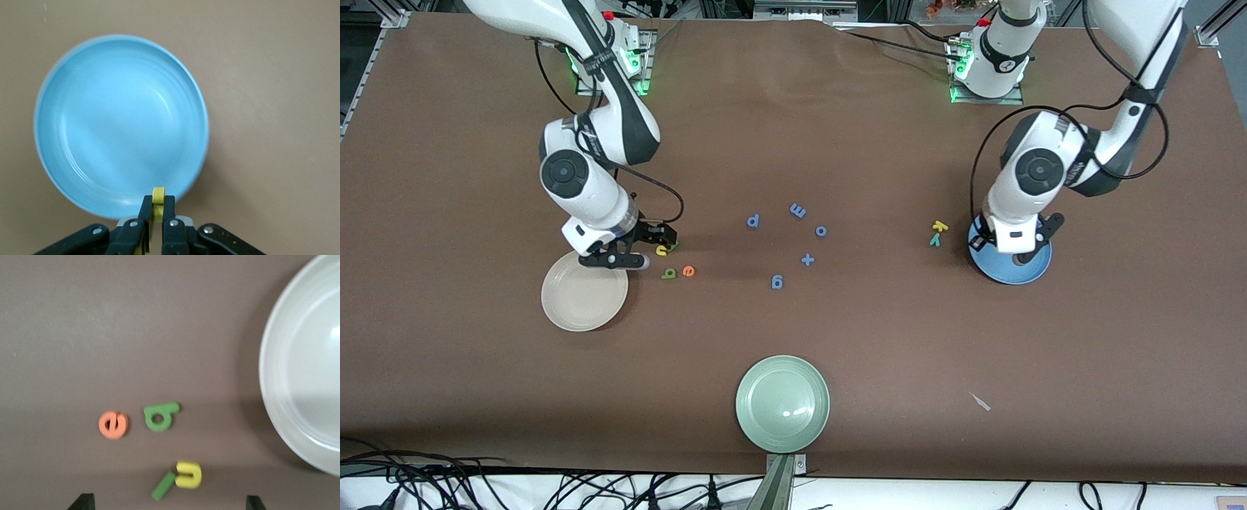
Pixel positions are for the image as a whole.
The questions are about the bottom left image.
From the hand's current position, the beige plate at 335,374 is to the right.
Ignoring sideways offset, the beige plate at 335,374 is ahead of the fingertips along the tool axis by 7.2 cm.
